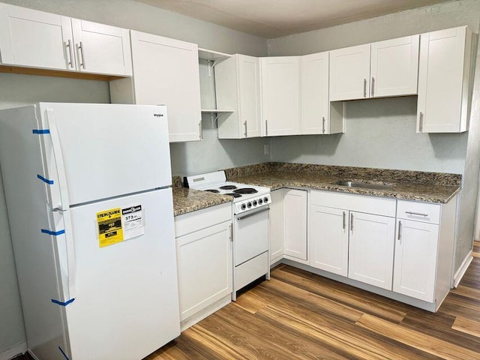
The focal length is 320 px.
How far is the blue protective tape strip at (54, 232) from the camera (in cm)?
162.7
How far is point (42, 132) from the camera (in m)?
1.57
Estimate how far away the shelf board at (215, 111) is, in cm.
315.5
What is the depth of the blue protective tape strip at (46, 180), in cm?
160.4
